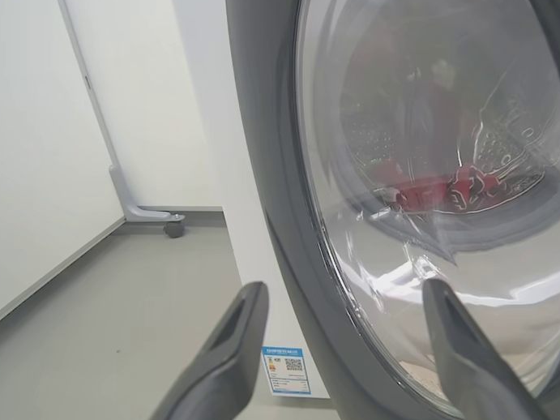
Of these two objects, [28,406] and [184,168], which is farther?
[184,168]

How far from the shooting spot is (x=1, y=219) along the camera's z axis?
0.951 metres

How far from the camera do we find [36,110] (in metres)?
1.009

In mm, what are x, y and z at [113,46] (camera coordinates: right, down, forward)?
(-416, -408, 1064)

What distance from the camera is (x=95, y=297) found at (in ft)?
3.362

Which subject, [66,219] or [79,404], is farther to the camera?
[66,219]

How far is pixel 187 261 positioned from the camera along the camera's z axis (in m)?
1.122

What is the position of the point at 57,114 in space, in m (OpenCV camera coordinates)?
(-0.548, -0.235, 1.066)

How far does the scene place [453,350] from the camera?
0.073 m

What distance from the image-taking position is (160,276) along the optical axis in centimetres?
107.1

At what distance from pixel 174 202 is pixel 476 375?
124.9cm

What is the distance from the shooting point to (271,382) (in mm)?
608

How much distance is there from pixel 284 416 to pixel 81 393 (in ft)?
1.248

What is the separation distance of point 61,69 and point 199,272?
0.610m

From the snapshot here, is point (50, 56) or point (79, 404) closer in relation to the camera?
point (79, 404)

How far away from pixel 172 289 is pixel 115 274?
206 millimetres

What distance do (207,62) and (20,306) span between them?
36.63 inches

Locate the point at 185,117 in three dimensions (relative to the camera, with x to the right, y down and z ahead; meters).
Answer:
(-0.248, -0.242, 1.109)

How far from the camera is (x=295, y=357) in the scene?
0.571m

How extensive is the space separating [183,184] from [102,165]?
22.9cm

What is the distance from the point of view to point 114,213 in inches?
50.03
